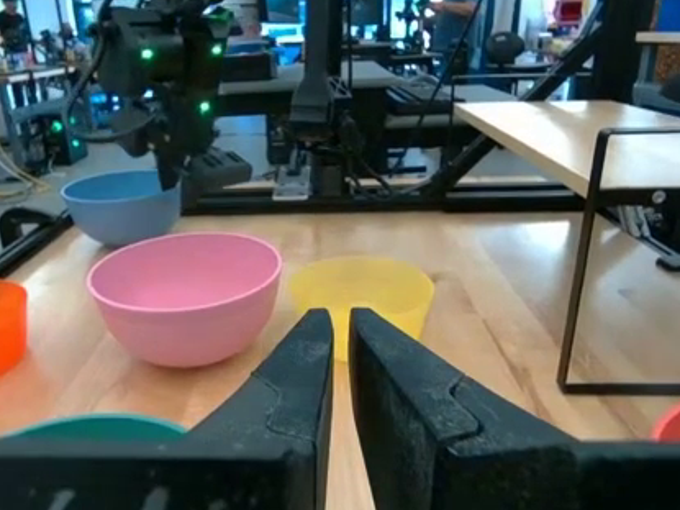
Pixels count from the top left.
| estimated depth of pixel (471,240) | 26 inches |
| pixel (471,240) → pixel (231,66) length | 27 inches |
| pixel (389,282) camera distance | 19 inches |
